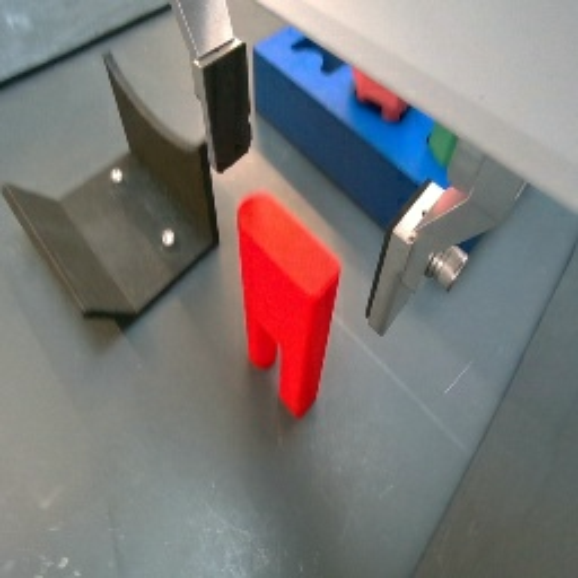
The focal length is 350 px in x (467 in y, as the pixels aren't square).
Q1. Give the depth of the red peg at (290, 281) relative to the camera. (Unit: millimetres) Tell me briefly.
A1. About 147 millimetres.

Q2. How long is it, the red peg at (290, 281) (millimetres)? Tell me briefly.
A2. 102 millimetres.

